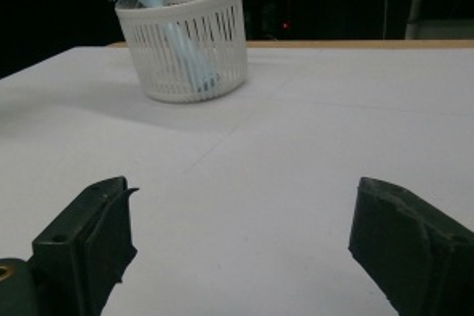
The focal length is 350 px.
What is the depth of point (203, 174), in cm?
25.2
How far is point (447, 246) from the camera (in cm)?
6.6
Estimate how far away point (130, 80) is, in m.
0.461
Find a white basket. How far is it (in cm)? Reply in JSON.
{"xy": [184, 35], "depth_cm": 31.6}
